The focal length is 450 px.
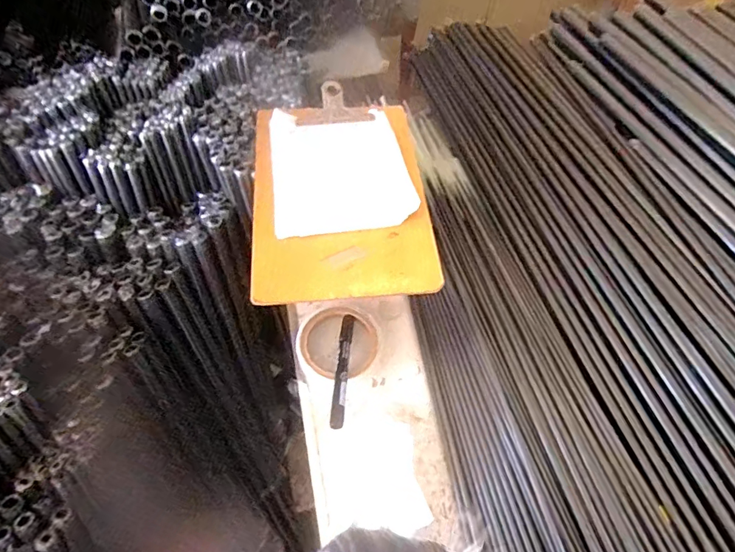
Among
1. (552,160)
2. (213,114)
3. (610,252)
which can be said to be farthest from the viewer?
(213,114)

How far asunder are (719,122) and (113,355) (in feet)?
3.052

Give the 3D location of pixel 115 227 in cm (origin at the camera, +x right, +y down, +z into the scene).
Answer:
(-38.5, -7.3, 70.3)

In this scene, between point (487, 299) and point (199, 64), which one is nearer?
point (487, 299)

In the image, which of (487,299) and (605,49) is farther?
(605,49)

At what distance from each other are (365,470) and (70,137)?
0.643 metres

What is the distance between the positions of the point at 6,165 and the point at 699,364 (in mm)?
974

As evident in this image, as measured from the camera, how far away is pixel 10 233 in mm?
671

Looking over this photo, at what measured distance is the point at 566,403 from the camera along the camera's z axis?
1.595 feet

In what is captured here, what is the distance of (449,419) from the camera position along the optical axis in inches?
19.50

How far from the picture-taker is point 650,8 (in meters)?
0.757

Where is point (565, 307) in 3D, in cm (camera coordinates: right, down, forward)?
(24.0, 3.8, 54.6)

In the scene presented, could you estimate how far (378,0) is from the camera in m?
0.855

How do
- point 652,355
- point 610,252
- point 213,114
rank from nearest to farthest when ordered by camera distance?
point 652,355 < point 610,252 < point 213,114

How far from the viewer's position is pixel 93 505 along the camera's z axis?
0.546 m

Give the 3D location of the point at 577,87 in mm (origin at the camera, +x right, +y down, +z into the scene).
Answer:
(354, -317, 758)

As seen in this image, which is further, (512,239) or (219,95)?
(219,95)

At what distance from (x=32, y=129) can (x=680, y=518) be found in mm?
961

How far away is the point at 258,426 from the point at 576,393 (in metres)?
0.577

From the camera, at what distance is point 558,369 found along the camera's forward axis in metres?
0.503

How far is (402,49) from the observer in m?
0.983

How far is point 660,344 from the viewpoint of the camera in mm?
509

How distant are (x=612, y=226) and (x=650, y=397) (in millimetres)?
226
